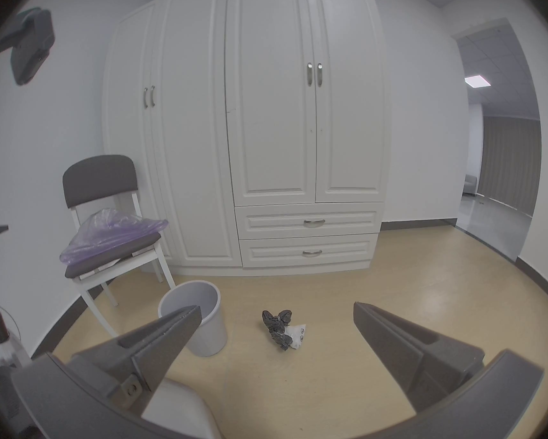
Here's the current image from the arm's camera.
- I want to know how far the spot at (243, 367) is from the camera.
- 47.2 centimeters
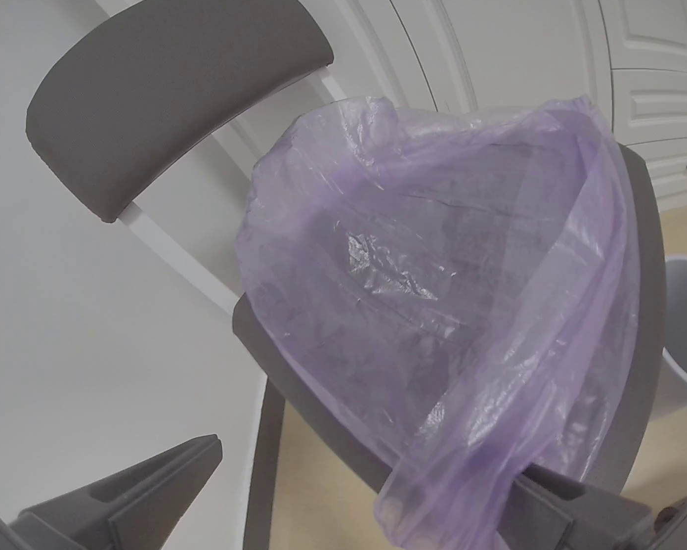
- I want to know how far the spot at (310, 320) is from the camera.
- 14.2 centimeters
